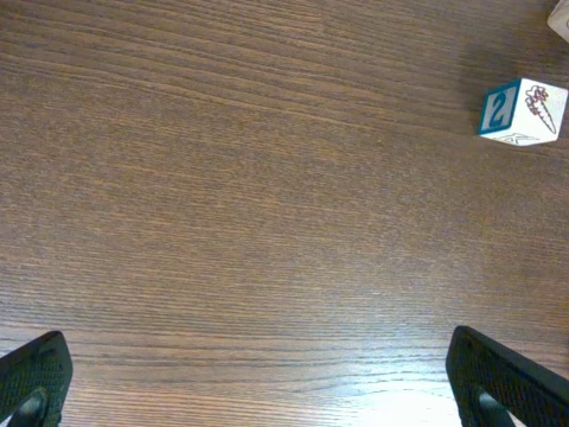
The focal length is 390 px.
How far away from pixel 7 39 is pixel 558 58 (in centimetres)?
34.1

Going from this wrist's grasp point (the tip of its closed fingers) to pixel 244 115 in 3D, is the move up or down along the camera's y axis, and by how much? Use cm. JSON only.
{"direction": "up", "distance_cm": 9.2}

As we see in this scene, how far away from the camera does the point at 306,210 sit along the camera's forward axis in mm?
238

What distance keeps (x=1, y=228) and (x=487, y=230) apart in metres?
0.30

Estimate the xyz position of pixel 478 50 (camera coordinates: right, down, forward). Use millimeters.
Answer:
(124, -105, 254)

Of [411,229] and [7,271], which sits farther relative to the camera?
[411,229]

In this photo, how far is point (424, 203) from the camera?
25.2cm

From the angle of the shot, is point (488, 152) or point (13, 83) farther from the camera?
point (488, 152)

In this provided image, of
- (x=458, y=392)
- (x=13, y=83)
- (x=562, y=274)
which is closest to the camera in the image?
(x=458, y=392)

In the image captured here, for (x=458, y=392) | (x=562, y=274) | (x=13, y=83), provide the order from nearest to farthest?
(x=458, y=392), (x=13, y=83), (x=562, y=274)

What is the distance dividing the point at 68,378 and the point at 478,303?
249 mm

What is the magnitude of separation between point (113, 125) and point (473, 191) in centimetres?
22.8

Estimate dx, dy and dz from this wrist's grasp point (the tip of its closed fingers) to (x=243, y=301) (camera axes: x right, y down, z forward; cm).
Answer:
(-1.9, 2.0, 13.9)

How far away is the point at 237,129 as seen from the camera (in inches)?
9.00

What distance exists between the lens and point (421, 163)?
0.821ft

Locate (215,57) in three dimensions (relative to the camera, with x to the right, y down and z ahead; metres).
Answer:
(-0.041, -0.092, 0.224)

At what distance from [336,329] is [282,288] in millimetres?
43

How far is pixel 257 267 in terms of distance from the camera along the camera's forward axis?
23.4 cm

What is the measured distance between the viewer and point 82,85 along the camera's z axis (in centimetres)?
21.2

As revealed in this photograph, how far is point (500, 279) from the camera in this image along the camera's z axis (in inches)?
10.38

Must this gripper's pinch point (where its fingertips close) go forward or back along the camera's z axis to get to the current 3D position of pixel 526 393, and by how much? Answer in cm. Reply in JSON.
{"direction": "back", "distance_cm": 2.4}

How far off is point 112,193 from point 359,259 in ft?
0.51

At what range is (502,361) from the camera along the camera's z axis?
0.261ft

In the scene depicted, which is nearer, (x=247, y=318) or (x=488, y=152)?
(x=247, y=318)

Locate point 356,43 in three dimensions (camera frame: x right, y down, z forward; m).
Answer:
(0.044, -0.105, 0.239)

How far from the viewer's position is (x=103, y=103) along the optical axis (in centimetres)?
21.4

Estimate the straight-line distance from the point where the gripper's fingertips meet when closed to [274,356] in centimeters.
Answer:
15.4
